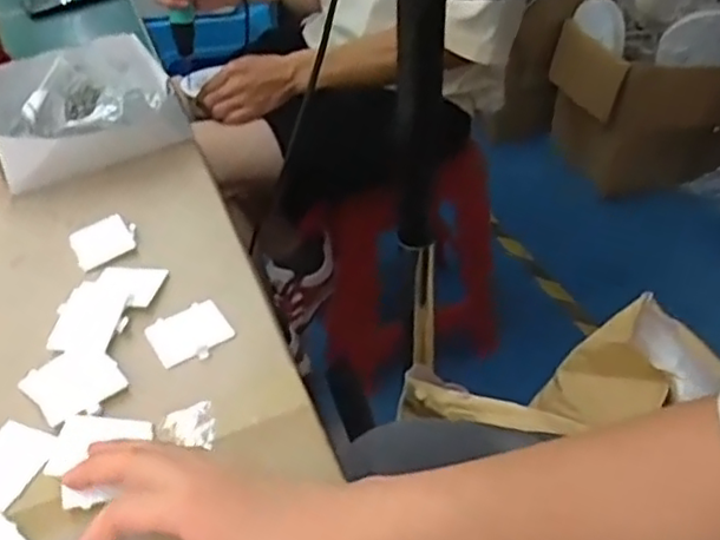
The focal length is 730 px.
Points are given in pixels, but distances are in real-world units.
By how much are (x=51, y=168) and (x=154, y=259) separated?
0.545ft

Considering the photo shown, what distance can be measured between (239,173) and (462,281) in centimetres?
53.4

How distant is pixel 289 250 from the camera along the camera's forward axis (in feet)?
4.434

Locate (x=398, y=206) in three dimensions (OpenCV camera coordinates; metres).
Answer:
(0.070, -0.115, 1.321)

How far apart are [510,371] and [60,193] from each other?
3.152ft

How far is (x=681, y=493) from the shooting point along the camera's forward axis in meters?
0.373

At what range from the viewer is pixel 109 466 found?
43.1 centimetres

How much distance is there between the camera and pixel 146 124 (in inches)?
29.30

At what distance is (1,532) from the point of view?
43.6cm

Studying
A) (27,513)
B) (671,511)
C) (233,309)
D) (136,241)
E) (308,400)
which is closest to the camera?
(671,511)

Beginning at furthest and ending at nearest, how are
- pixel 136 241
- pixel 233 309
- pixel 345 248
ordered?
pixel 345 248, pixel 136 241, pixel 233 309

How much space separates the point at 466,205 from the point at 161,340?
888mm

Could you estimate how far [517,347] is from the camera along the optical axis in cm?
142.7

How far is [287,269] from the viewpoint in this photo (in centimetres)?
137.0

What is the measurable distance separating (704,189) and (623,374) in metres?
1.136

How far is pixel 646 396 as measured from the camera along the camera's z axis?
31.88 inches

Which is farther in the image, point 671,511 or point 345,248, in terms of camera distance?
point 345,248

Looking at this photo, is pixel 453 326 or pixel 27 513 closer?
pixel 27 513

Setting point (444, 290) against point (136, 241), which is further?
point (444, 290)

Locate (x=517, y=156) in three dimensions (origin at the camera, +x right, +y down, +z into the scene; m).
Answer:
(0.383, -0.277, 1.763)

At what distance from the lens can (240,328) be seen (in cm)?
55.8

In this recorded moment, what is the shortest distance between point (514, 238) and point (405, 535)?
153.1cm

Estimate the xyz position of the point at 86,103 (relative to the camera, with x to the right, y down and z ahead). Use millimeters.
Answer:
(-300, -183, 798)
